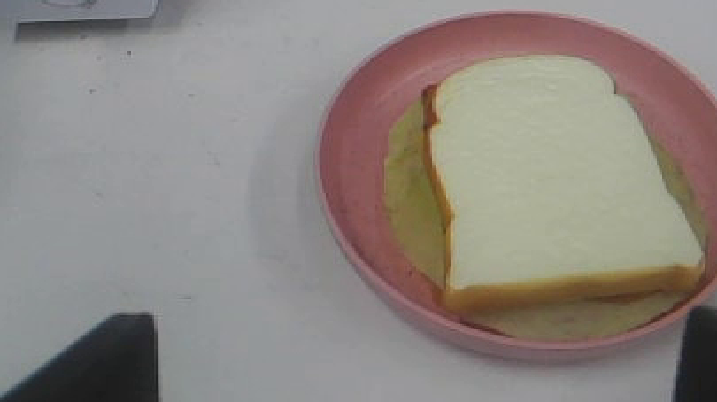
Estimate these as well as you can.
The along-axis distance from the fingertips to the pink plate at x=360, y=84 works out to 34.0 centimetres.
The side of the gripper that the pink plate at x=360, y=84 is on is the left.
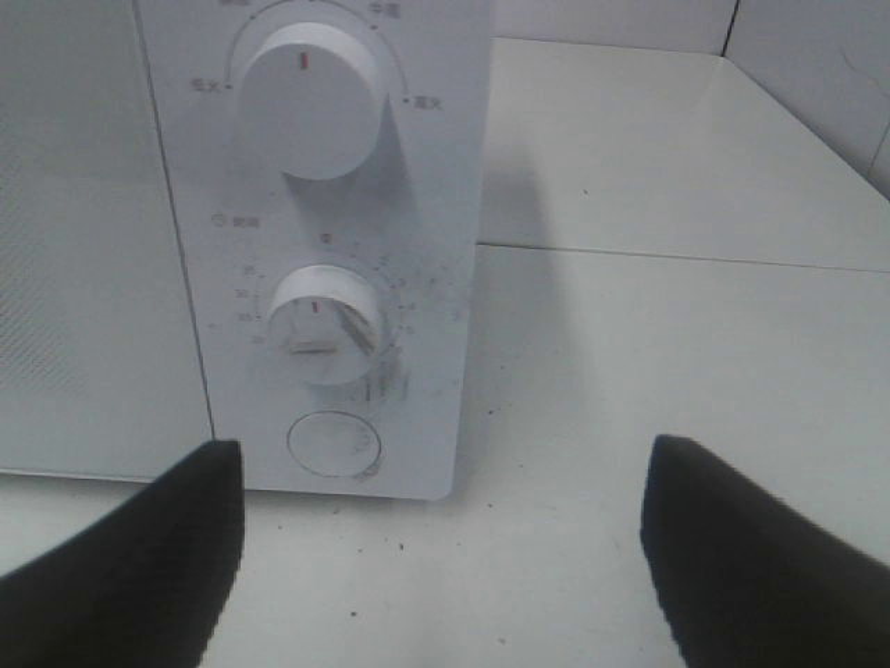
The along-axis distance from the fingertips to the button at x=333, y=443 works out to 13.1 centimetres.
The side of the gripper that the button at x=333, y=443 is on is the left.
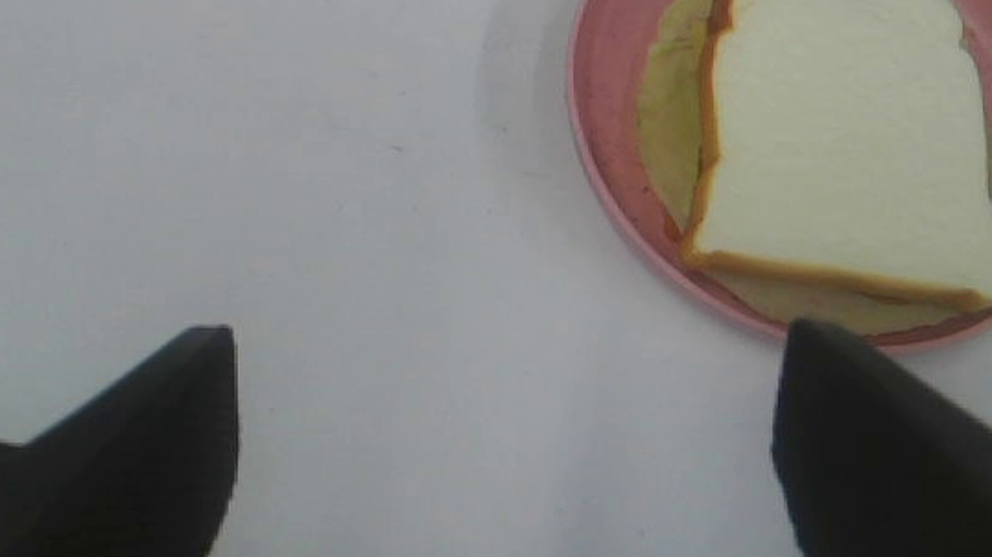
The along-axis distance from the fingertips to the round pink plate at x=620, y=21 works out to 27.9 centimetres.
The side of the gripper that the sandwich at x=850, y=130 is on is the right.
